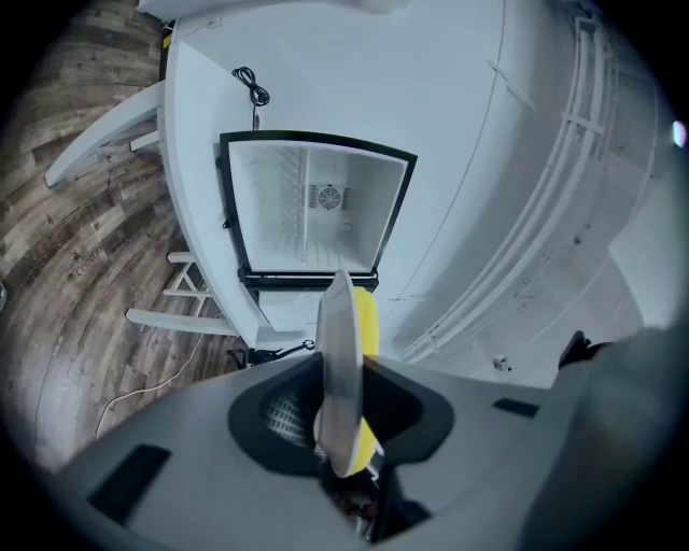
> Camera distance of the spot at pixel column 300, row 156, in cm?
44.0 cm.
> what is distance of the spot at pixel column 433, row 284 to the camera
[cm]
179.2 cm.
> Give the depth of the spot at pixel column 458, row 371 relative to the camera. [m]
1.952 m.
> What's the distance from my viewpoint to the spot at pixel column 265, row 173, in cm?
45.4 cm.
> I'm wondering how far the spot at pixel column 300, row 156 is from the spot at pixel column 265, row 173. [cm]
13.1 cm.
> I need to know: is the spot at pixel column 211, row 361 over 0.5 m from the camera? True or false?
True.
